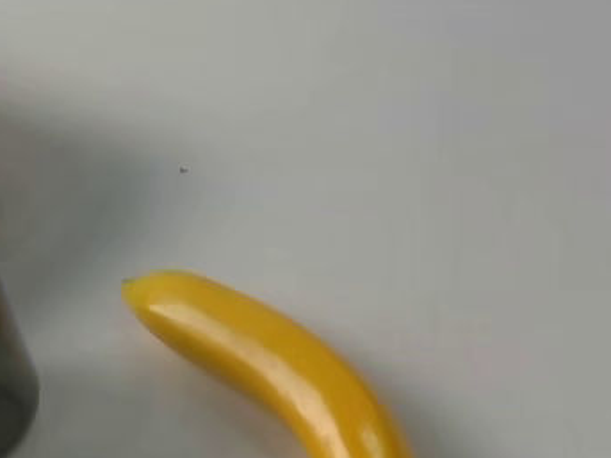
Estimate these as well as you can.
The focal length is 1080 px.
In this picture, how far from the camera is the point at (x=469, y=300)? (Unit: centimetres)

48.0

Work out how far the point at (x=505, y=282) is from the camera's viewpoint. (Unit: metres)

0.486

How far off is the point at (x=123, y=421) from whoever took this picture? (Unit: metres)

0.447

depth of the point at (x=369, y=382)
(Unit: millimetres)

453

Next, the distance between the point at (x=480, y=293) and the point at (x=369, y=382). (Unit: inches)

2.7

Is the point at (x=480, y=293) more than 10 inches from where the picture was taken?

Yes

